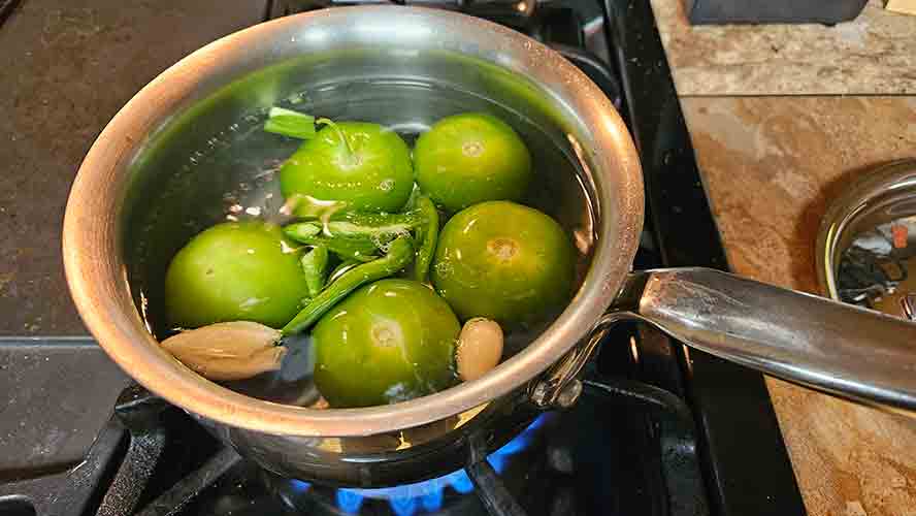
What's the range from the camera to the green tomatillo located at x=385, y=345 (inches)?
13.3
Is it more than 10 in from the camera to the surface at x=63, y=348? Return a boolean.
true
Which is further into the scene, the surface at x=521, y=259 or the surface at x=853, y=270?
surface at x=853, y=270
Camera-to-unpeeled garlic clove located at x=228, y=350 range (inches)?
13.7
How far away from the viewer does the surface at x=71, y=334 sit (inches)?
16.8
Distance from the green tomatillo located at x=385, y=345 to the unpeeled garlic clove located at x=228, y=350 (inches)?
2.1
